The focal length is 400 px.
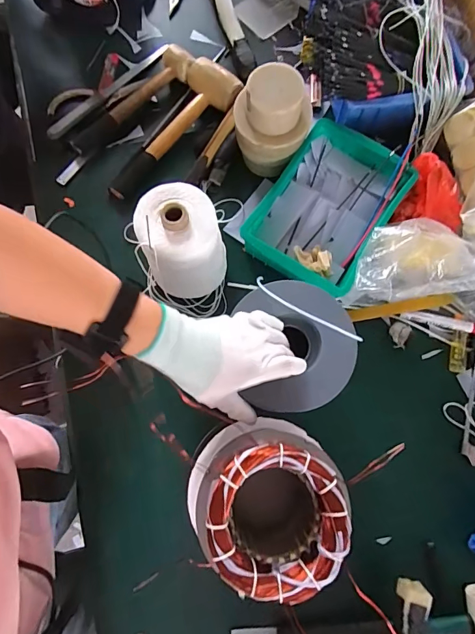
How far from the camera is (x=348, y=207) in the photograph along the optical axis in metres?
0.607

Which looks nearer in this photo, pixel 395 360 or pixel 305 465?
pixel 305 465

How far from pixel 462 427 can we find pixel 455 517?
0.122 m

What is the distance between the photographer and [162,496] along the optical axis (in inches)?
21.62

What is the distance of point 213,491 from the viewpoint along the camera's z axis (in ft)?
1.257

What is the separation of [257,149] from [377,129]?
8.91 inches

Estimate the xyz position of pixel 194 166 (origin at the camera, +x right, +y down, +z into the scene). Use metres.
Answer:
(-0.070, -0.247, 0.649)

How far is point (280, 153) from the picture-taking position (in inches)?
23.18

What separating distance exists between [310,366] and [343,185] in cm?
32.0

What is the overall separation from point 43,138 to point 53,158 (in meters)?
0.038

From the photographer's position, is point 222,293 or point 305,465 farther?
point 222,293

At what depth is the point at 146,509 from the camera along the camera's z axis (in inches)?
21.38

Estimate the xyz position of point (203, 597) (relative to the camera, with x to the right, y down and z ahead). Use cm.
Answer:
(-4.7, 38.8, 54.7)

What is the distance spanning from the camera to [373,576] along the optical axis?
51.4cm

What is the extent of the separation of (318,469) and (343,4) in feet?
2.259

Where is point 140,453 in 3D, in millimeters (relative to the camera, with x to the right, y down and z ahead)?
(-141, 198, 574)

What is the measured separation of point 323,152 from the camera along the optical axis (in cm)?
62.4

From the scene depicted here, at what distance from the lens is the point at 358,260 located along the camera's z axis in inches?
21.32

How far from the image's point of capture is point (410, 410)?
0.596 m

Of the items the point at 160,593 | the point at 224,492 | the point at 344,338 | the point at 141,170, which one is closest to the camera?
the point at 224,492

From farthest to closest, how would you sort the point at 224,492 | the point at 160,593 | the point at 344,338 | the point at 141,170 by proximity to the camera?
the point at 141,170 > the point at 160,593 > the point at 344,338 > the point at 224,492

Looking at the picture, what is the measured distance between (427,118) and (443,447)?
19.72 inches

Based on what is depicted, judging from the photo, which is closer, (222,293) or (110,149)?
(222,293)
